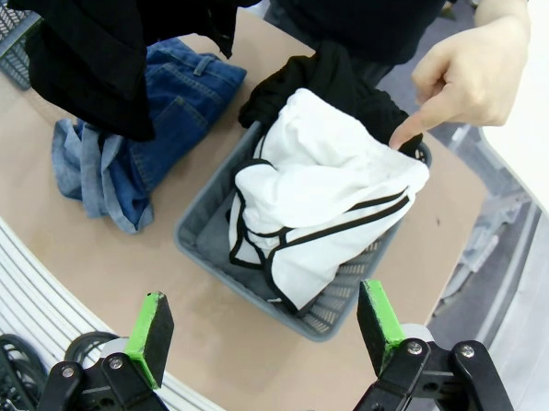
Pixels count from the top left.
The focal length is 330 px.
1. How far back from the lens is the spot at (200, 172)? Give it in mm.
511 millimetres
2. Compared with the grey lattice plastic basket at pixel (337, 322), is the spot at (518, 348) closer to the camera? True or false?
False
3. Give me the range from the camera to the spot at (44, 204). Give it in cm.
46.4 centimetres
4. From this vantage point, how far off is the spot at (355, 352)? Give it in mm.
481 millimetres
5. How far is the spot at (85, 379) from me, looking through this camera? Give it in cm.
8.2 centimetres
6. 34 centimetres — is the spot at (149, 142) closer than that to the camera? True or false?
False
